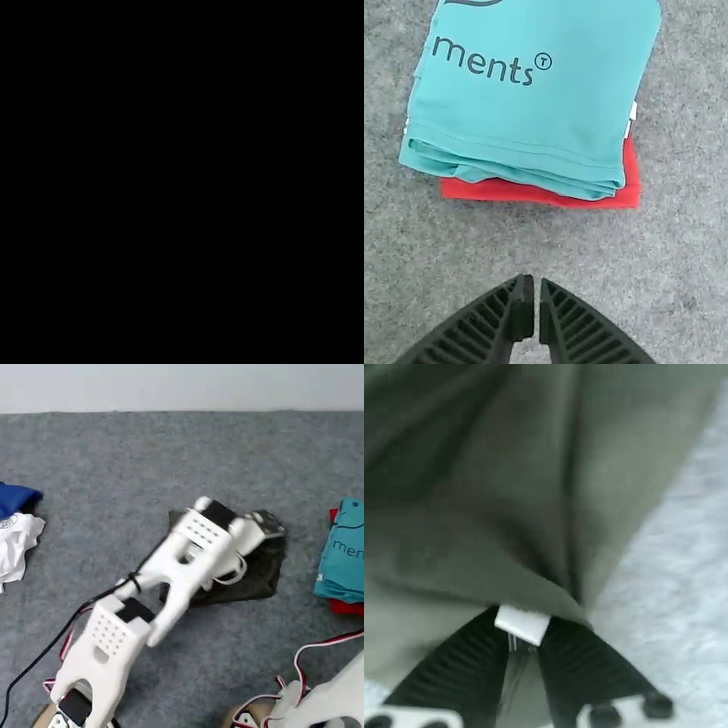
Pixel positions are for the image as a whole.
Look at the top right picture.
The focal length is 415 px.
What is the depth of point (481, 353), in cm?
9.9
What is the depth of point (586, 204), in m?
0.296
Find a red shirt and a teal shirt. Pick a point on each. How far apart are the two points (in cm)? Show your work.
Red shirt: at (490, 189), depth: about 27.3 cm
Teal shirt: at (536, 82), depth: about 27.3 cm
Gap across the image: about 7.7 cm
Depth gap = 27.3 - 27.3 = 0.0 cm
Straight-line distance = sqrt(gap across the image^2 + depth gap^2) = sqrt(7.7^2 + 0.0^2) = 7.7 cm
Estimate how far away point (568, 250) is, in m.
0.321
